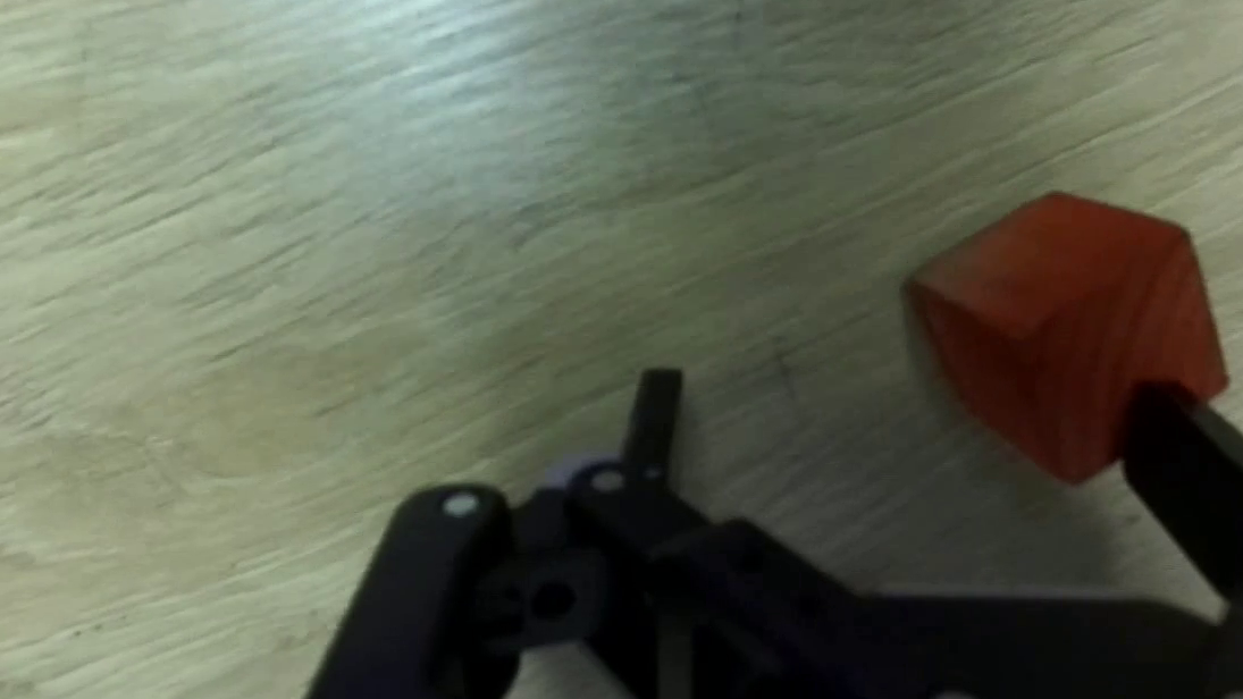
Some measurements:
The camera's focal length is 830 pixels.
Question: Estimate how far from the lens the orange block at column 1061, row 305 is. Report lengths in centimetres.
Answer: Depth: 14.8 centimetres.

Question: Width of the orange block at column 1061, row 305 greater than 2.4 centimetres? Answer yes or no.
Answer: yes

